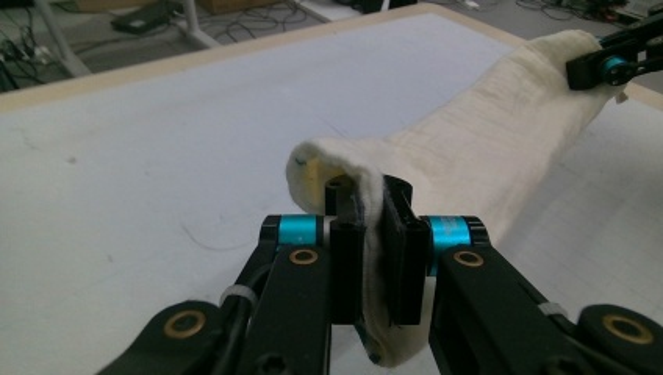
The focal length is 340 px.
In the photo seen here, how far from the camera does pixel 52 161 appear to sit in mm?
246

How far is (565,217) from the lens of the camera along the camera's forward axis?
246 millimetres

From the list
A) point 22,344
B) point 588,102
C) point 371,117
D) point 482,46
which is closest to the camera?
point 22,344

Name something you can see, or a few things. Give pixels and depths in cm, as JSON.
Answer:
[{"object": "cloth", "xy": [471, 157], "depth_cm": 18.3}]

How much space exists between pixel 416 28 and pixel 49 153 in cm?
45.3

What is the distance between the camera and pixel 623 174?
28.6 centimetres

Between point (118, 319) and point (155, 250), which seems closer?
point (118, 319)

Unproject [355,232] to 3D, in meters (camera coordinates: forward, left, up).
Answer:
(0.079, -0.006, -0.010)

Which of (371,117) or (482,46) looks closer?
(371,117)

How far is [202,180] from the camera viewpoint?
24.4 cm

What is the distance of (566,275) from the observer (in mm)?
211

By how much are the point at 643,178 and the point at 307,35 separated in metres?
0.389

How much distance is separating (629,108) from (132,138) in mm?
497

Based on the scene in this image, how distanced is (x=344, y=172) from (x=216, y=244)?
13.1 centimetres

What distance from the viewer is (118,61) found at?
162.8 centimetres

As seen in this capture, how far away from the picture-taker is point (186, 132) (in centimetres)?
28.1

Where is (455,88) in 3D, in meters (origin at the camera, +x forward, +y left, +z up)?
(0.367, -0.134, 0.108)

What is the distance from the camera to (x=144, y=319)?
0.570ft
